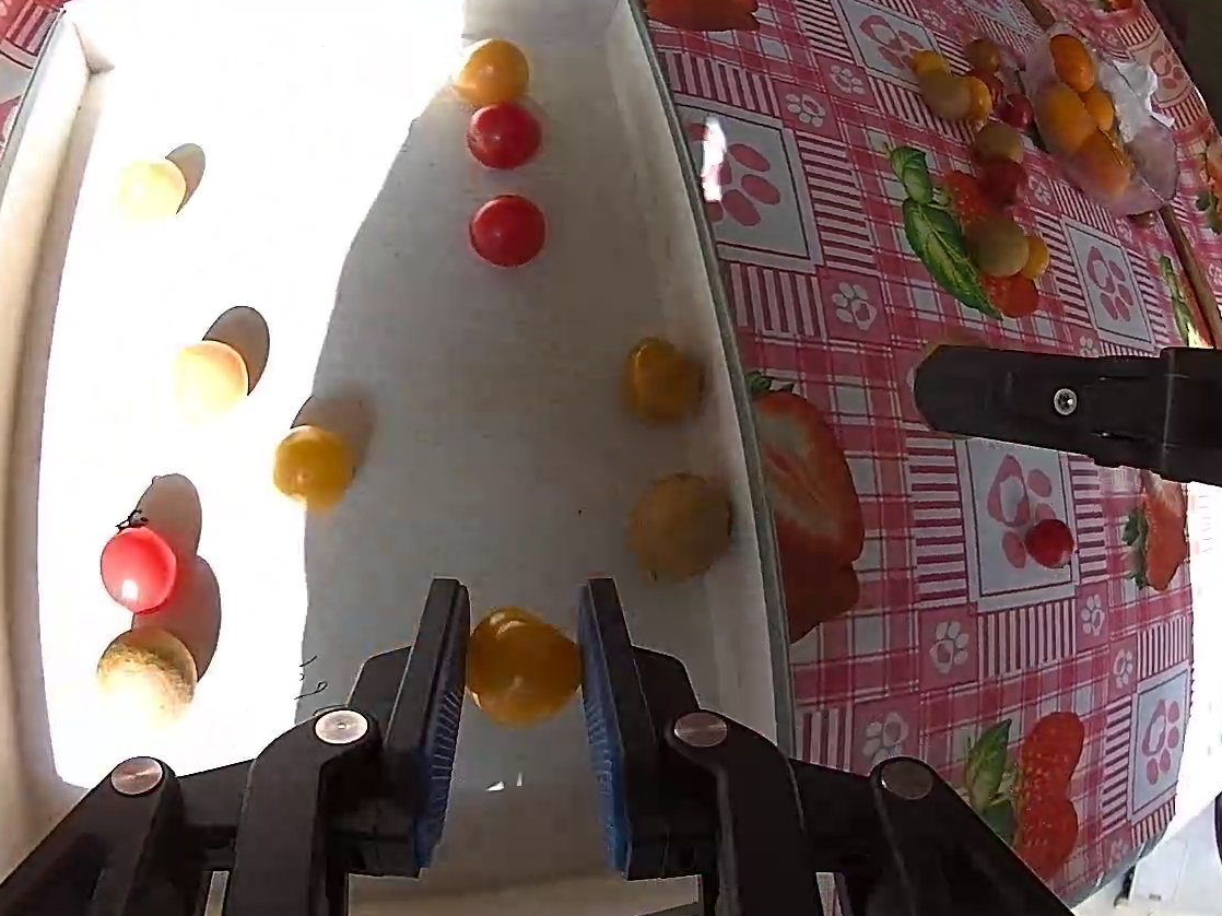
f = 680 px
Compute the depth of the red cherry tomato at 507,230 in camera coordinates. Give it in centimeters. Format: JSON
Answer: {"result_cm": 18.4}
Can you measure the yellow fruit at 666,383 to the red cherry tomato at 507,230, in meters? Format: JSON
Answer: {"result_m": 0.061}
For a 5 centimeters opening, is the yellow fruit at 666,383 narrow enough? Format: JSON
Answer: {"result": true}
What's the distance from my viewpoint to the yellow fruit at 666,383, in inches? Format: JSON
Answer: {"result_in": 7.1}
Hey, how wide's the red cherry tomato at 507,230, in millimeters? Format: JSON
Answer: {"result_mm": 21}
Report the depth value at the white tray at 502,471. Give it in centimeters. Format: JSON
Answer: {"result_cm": 18.1}
